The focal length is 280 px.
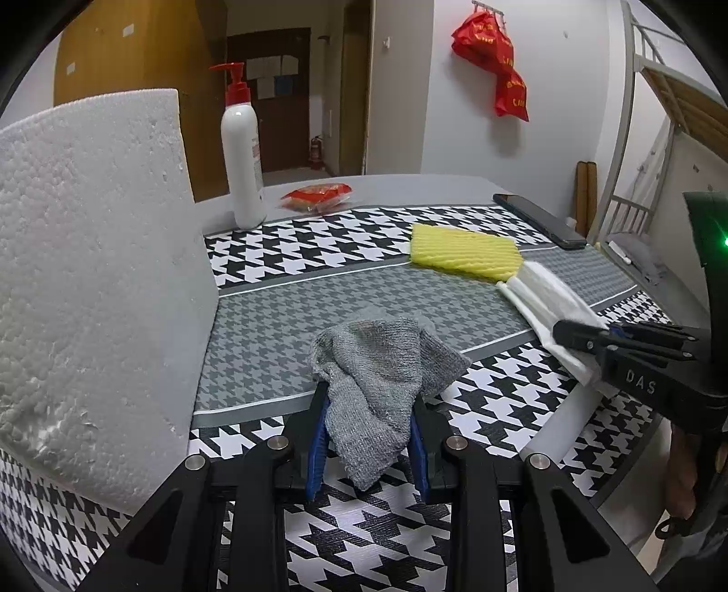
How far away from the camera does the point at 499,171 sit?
1.30 m

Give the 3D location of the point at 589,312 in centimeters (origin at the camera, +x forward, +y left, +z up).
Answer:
(15.6, -16.2, 0.3)

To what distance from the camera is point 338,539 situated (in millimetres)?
92

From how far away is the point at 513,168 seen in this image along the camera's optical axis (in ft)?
4.28

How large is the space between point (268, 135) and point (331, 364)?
378.4 cm

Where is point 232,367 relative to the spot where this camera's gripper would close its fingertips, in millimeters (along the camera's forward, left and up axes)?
(26, 82, 4)

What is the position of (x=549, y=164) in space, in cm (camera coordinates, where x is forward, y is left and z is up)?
(133.7, -119.8, 99.5)

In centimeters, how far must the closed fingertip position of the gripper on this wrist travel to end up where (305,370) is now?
4.6

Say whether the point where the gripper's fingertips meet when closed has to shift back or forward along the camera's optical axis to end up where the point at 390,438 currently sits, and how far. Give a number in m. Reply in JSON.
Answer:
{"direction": "back", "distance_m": 0.034}

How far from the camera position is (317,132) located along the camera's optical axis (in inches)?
119.15

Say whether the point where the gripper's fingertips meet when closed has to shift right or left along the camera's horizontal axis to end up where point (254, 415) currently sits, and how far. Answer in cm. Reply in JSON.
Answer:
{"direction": "left", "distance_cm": 5.9}

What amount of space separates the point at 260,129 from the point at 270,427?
3784 mm

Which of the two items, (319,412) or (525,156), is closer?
(319,412)

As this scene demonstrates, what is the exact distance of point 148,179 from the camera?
88 millimetres

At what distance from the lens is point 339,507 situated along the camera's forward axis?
10.4 centimetres

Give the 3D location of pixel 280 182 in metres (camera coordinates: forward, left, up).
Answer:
(2.812, 0.971, 1.526)

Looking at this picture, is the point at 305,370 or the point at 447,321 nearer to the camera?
the point at 305,370

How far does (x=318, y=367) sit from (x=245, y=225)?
24.0cm

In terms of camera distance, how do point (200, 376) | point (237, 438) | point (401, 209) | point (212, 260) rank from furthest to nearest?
point (401, 209) > point (212, 260) > point (200, 376) > point (237, 438)

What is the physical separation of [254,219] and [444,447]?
0.30 m

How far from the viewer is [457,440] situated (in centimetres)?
7.6

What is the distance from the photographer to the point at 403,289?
0.22 meters

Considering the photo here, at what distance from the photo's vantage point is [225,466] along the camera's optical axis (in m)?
0.07

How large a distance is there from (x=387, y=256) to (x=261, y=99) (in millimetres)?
3672

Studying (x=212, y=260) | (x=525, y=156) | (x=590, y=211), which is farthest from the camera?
(x=590, y=211)

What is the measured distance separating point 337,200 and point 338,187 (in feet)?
0.07

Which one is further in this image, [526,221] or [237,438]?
[526,221]
